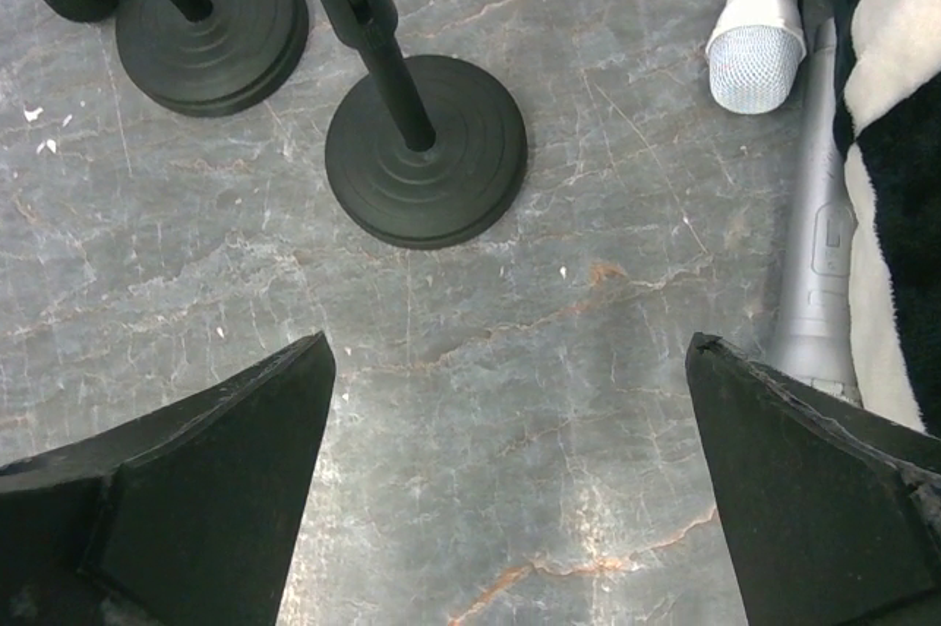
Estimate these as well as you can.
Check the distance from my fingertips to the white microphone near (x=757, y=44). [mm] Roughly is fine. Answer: 248 mm.
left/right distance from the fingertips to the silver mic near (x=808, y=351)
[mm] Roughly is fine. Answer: Right 137 mm.
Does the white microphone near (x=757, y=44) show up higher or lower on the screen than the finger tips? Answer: Higher.
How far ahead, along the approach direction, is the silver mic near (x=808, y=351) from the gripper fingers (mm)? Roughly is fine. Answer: 76 mm.
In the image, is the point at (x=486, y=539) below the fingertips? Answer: Yes.
